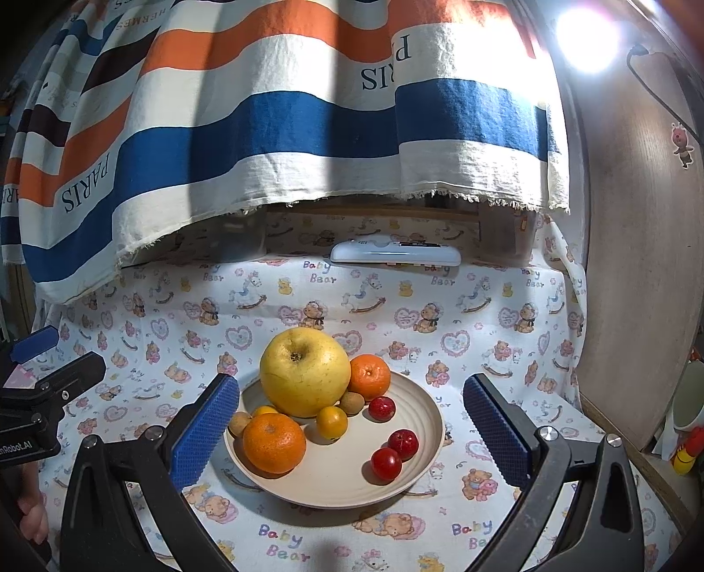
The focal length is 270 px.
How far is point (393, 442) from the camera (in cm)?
19.4
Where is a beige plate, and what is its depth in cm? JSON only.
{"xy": [333, 475], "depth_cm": 17.8}
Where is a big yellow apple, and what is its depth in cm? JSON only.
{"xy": [304, 368], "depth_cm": 21.8}
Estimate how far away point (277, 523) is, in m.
0.13
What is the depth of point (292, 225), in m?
0.40
